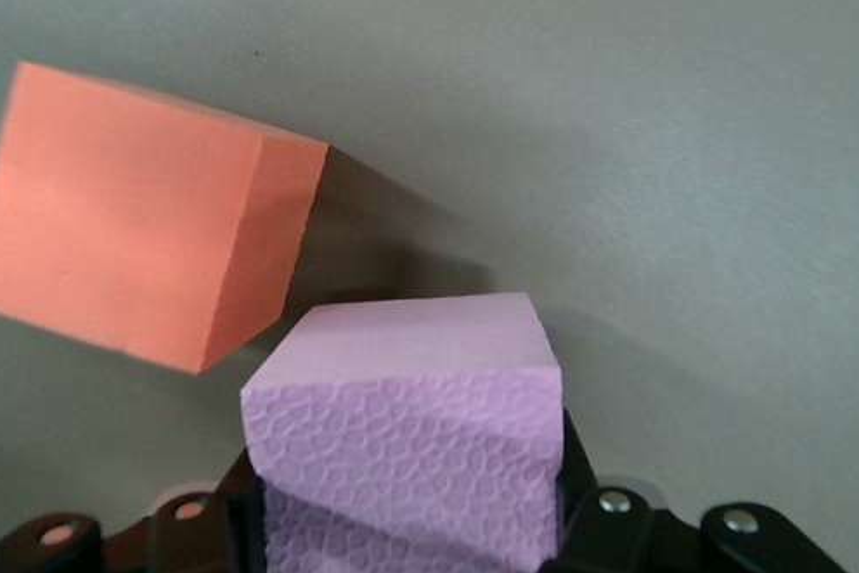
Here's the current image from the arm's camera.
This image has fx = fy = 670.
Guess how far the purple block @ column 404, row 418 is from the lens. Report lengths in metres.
0.132 metres
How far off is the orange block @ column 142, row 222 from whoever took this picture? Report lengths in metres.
0.153 metres
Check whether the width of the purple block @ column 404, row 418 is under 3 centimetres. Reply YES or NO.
NO
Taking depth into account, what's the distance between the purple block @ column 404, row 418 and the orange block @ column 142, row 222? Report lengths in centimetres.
7.5 centimetres
